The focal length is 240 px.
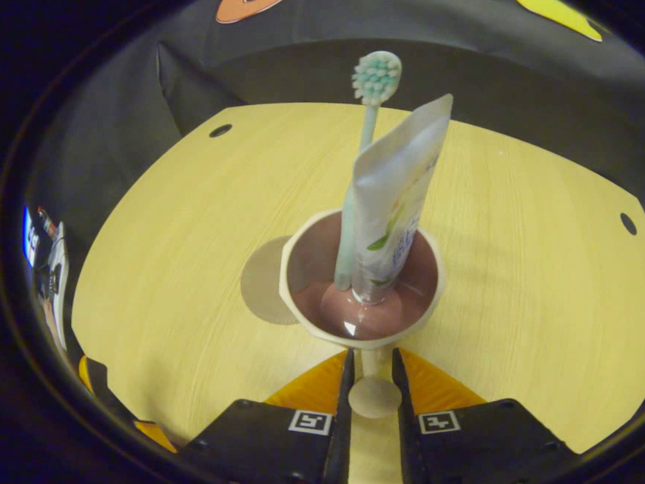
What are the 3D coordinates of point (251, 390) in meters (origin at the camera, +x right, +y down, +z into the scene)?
(-0.074, 0.147, 0.168)

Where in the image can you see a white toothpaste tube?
[397, 189]

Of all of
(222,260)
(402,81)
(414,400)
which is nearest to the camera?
(414,400)

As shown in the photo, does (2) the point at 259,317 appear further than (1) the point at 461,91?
No

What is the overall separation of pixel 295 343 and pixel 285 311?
0.113 ft

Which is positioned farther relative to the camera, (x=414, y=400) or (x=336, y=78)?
(x=336, y=78)

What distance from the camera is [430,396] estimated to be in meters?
0.074

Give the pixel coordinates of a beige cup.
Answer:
(361, 329)

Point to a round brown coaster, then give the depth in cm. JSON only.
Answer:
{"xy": [263, 281], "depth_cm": 22.6}

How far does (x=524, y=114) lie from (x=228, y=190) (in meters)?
0.484

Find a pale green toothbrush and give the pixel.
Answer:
[369, 115]

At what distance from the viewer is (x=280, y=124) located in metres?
0.401

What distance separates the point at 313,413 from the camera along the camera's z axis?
0.066m

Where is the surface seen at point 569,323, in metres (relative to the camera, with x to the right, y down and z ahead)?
(0.243, 0.098, 0.126)

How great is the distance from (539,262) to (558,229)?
76mm

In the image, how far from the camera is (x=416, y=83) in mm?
289

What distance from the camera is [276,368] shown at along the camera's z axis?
7.00 inches

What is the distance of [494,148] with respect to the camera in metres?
0.282

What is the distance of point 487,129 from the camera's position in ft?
0.994

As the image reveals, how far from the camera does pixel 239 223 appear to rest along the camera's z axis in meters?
0.276

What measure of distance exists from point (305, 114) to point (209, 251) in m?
0.343
